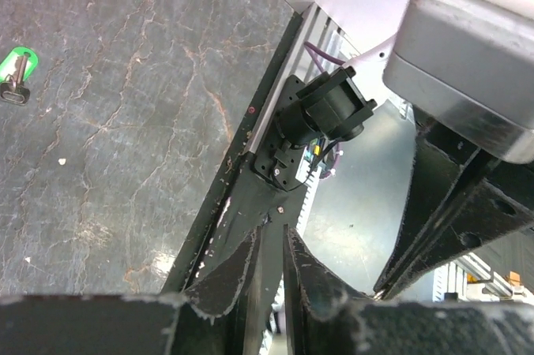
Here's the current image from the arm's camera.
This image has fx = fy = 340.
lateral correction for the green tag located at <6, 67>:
left
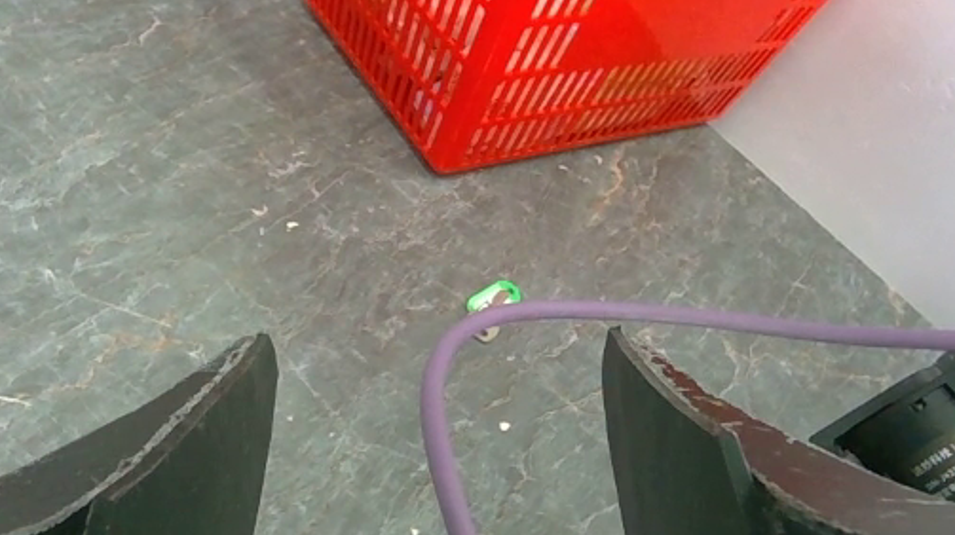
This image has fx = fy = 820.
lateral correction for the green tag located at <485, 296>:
right
